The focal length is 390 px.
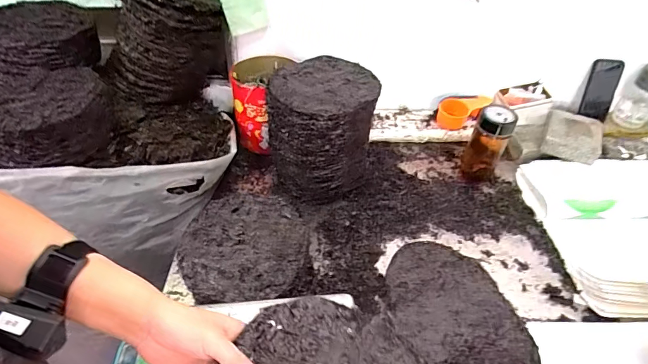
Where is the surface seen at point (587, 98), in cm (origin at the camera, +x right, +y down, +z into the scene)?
(75.7, -23.9, 111.5)

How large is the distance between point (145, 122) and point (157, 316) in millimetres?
566

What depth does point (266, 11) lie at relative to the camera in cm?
84.4

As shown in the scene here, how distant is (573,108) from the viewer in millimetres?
1108

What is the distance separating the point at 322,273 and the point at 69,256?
455 mm

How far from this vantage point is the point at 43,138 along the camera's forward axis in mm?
620

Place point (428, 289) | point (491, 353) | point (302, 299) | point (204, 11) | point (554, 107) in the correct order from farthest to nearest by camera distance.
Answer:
point (554, 107), point (204, 11), point (428, 289), point (491, 353), point (302, 299)

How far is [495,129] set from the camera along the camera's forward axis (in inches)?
32.68

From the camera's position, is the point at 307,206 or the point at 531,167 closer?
the point at 307,206

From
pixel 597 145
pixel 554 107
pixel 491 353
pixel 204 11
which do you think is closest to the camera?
pixel 491 353

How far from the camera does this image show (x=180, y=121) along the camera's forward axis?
0.854 metres

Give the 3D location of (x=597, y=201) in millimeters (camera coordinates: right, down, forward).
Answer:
(587, 43, 832)

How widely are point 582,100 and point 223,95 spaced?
99.1 centimetres

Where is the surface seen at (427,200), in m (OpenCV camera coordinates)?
(0.233, 0.042, 0.875)

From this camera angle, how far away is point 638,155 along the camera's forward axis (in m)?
0.959

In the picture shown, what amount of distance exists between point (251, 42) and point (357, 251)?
57.5 centimetres

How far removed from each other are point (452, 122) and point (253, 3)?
570 mm

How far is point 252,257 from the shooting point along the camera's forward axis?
609 millimetres

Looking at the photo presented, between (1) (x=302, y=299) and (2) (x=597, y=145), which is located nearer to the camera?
(1) (x=302, y=299)

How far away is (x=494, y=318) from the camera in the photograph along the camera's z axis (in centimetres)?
58.1

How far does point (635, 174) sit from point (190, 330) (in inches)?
41.00

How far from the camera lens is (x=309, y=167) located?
2.490 feet

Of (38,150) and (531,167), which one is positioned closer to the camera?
(38,150)
